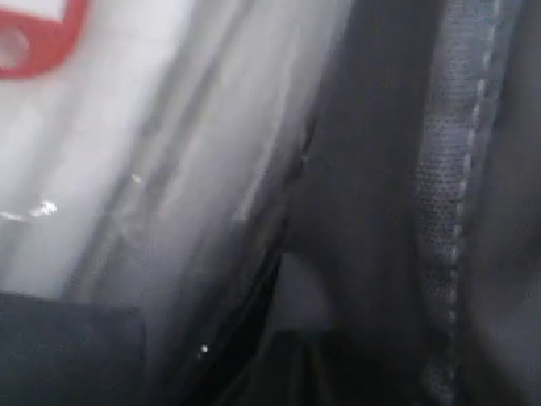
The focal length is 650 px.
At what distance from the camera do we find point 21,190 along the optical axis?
0.121m

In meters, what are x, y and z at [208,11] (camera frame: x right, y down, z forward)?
(-0.011, -0.035, 0.119)

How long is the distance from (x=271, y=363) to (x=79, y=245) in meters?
0.047

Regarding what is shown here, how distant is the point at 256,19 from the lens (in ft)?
0.400

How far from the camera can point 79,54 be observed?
0.118m

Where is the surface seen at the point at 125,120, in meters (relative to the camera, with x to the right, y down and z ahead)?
(-0.026, -0.015, 0.120)

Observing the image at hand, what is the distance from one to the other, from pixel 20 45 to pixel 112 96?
0.017 metres

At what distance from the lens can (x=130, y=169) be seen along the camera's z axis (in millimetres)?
123

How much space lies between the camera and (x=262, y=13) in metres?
0.122

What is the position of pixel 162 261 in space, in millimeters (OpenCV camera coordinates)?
(-21, 12, 130)

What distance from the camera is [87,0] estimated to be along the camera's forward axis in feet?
0.375

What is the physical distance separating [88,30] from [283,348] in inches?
2.56

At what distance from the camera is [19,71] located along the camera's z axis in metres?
0.116

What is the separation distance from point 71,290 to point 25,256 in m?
0.011

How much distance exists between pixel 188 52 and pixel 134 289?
0.155ft

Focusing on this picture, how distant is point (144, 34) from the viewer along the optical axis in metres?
0.117

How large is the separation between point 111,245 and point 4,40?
0.041 metres

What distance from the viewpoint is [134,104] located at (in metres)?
0.120
